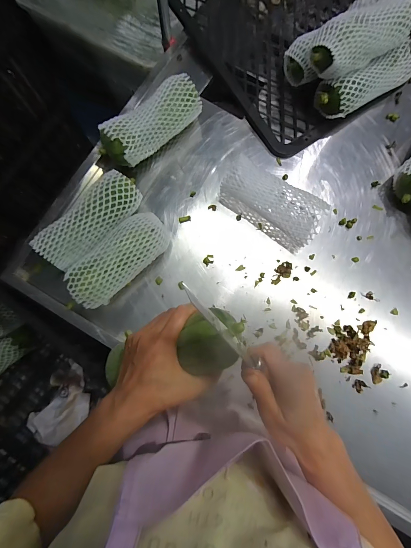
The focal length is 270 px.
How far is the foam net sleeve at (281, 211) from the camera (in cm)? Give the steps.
Edges: (225, 172), (316, 233)
Real span ≈ 19.8 cm
Span in pixels = √((316 − 225)² + (233 − 172)²) = 110 px
Depth = focal length × real span ÷ span in pixels = 270 × 19.8 ÷ 110 = 48.6 cm
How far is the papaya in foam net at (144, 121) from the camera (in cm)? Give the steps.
Edges: (106, 153), (197, 90)
Real span ≈ 20.4 cm
Span in pixels = √((197 − 106)² + (153 − 90)²) = 111 px
Depth = focal length × real span ÷ span in pixels = 270 × 20.4 ÷ 111 = 49.6 cm
